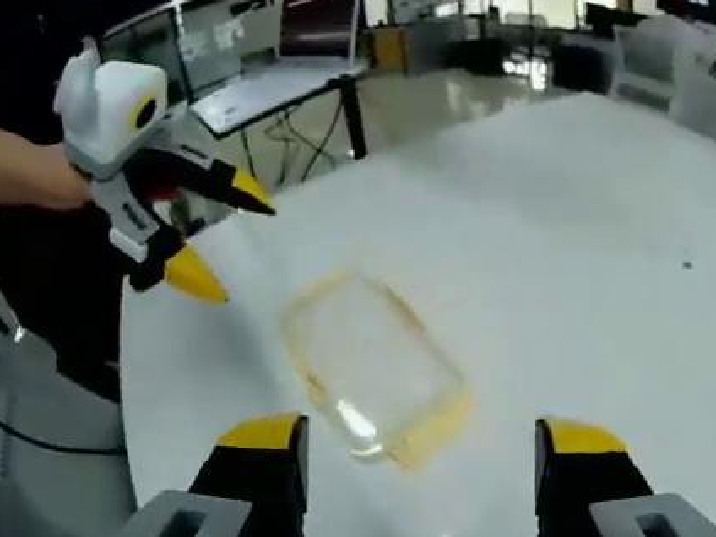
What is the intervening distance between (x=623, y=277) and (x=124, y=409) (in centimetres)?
52.7

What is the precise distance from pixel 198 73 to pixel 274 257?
531.5cm

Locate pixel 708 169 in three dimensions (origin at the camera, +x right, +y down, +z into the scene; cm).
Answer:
(63.5, -18.7, 40.2)

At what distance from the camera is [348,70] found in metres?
0.524

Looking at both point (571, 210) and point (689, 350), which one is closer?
point (689, 350)

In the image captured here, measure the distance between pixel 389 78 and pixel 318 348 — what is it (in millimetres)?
4872

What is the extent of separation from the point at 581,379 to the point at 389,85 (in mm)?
4541

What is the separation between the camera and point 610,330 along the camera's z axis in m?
0.249

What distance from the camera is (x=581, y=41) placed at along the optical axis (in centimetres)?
300.7

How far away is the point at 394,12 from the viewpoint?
441.1 centimetres

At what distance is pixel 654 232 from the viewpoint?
322 mm

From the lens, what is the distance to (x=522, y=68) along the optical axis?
12.322ft

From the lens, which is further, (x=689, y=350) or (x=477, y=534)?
(x=689, y=350)

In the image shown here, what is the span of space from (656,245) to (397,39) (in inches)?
193.18

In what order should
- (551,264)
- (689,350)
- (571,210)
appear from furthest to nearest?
(571,210), (551,264), (689,350)

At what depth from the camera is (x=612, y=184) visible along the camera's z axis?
41.1cm

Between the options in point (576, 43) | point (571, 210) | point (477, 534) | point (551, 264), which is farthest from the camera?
point (576, 43)

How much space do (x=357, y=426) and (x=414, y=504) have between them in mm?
72

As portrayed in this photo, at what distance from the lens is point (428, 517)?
0.184m

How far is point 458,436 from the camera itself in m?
0.222

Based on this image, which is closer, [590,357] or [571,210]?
[590,357]

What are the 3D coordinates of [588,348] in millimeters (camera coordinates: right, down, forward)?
(185, 67, 243)

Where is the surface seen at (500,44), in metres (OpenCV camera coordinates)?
(1.774, -2.994, 3.799)
